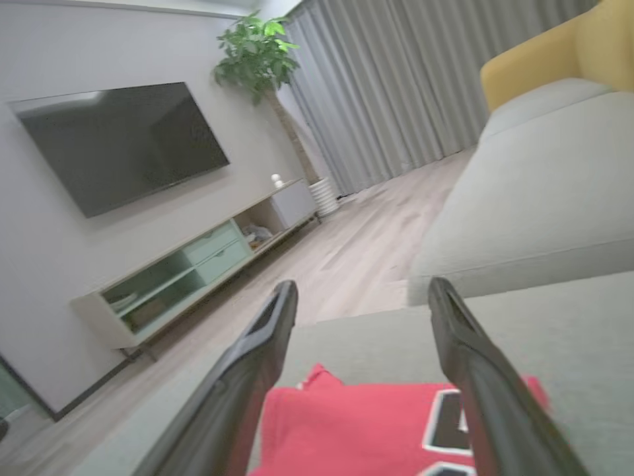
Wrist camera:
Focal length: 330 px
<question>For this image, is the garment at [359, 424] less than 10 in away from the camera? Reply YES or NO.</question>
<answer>YES.</answer>
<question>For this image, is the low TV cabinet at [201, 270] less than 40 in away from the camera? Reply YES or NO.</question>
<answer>NO.</answer>
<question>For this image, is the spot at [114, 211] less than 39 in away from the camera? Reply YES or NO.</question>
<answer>NO.</answer>
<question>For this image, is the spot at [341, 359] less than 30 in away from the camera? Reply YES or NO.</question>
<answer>YES.</answer>
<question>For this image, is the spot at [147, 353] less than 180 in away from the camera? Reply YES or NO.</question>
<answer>YES.</answer>
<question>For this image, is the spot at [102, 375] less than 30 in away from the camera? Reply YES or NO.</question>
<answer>NO.</answer>
